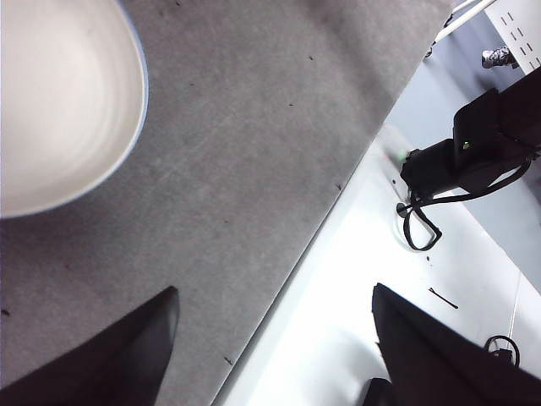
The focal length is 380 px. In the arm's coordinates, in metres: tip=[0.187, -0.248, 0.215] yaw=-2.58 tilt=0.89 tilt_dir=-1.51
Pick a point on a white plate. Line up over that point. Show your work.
White plate: pixel (59, 101)
Going straight down, the gripper lands at: (141, 334)
Offset right in the image ~ -0.083 m
Offset up in the image ~ 0.154 m
Image right, in the arm's axes = (cos(yaw), sin(yaw)) = (cos(-2.58), sin(-2.58)) = (-0.846, -0.533)
Image up, in the arm's axes = (-sin(yaw), cos(yaw)) = (0.533, -0.846)
Move = offset right * image right + offset up * image up = -0.083 * (-0.846, -0.533) + 0.154 * (0.533, -0.846) = (0.152, -0.086) m
Goal = tip + move = (0.187, -0.248) + (0.152, -0.086) = (0.339, -0.334) m
Distance to move = sqrt(0.152**2 + (-0.086)**2) = 0.175 m
Lined up before moving (within 0.02 m)? 0.175 >= 0.02, so no
